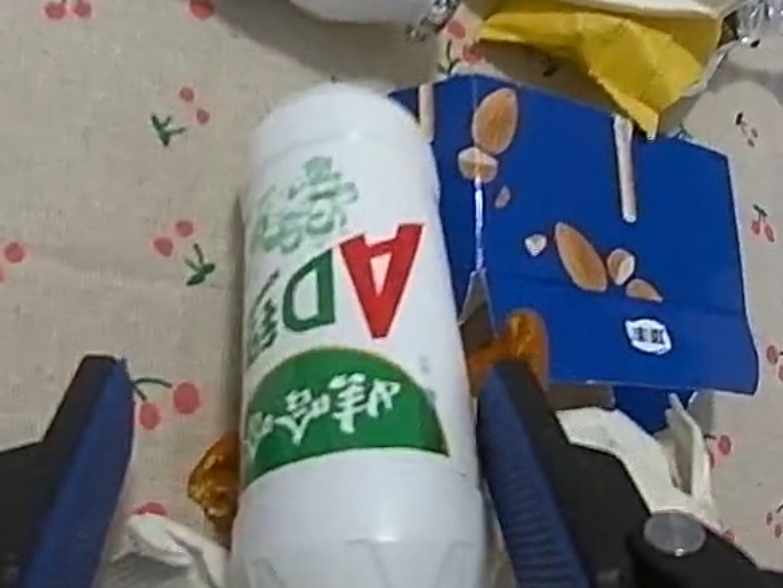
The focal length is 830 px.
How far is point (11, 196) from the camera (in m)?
0.15
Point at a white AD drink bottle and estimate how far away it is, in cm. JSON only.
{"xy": [362, 505], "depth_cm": 9.8}
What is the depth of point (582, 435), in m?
0.11
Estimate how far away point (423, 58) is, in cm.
20.6
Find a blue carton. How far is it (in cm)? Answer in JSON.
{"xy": [578, 220], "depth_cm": 18.1}
